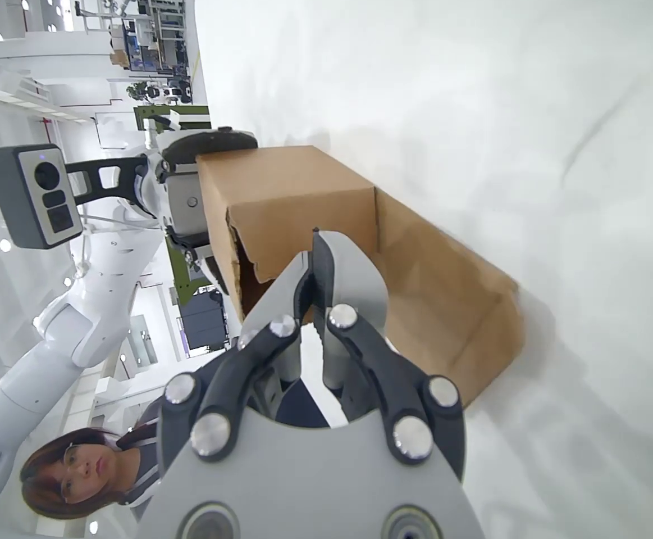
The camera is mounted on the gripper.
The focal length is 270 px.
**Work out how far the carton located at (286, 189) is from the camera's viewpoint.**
12.2 centimetres.

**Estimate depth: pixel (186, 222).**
19.9 centimetres.

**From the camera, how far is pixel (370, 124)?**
12.8 centimetres.

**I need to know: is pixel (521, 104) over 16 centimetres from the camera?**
No.

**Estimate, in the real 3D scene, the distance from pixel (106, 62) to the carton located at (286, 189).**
600.6 centimetres.

